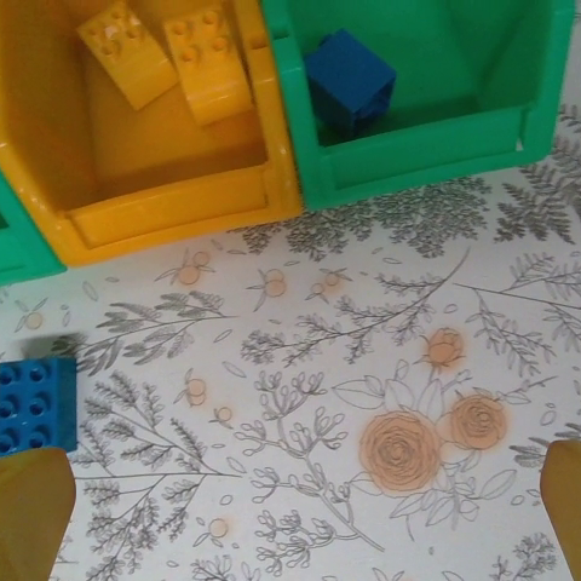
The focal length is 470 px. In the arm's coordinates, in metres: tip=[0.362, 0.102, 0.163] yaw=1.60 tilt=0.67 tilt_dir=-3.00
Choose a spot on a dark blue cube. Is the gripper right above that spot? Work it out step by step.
Dark blue cube: at (350, 79)
Going straight down, the gripper lands at: (332, 428)
Error right in the picture ≈ 0.015 m
Error up in the picture ≈ 0.168 m
Picture right, in the arm's axes = (cos(yaw), sin(yaw)) = (cos(1.60), sin(1.60)) = (-0.029, 1.000)
Picture up, in the arm's axes = (-sin(yaw), cos(yaw)) = (-1.000, -0.029)
Move = error right * picture right + error up * picture up = 0.015 * (-0.029, 1.000) + 0.168 * (-1.000, -0.029) = (-0.168, 0.010) m
Target = tip + move = (0.362, 0.102) + (-0.168, 0.010) = (0.194, 0.112) m
Length of the move = sqrt((-0.168)^2 + 0.010^2) = 0.168 m
Lined up (within 0.02 m)? 0.168 >= 0.02, so no
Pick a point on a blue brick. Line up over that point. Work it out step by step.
Blue brick: at (36, 403)
Going straight down, the gripper lands at: (332, 428)
Error right in the picture ≈ -0.143 m
Error up in the picture ≈ 0.014 m
Picture right, in the arm's axes = (cos(yaw), sin(yaw)) = (cos(1.60), sin(1.60)) = (-0.029, 1.000)
Picture up, in the arm's axes = (-sin(yaw), cos(yaw)) = (-1.000, -0.029)
Move = error right * picture right + error up * picture up = -0.143 * (-0.029, 1.000) + 0.014 * (-1.000, -0.029) = (-0.010, -0.143) m
Target = tip + move = (0.362, 0.102) + (-0.010, -0.143) = (0.352, -0.041) m
Length of the move = sqrt((-0.010)^2 + (-0.143)^2) = 0.143 m
Already lined up (within 0.02 m)? 0.143 >= 0.02, so no
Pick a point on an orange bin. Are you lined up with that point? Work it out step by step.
Orange bin: at (172, 206)
Going straight down, the gripper lands at: (332, 428)
Error right in the picture ≈ -0.070 m
Error up in the picture ≈ 0.103 m
Picture right, in the arm's axes = (cos(yaw), sin(yaw)) = (cos(1.60), sin(1.60)) = (-0.029, 1.000)
Picture up, in the arm's axes = (-sin(yaw), cos(yaw)) = (-1.000, -0.029)
Move = error right * picture right + error up * picture up = -0.070 * (-0.029, 1.000) + 0.103 * (-1.000, -0.029) = (-0.101, -0.073) m
Target = tip + move = (0.362, 0.102) + (-0.101, -0.073) = (0.261, 0.029) m
Length of the move = sqrt((-0.101)^2 + (-0.073)^2) = 0.125 m
Lined up (within 0.02 m)? 0.125 >= 0.02, so no
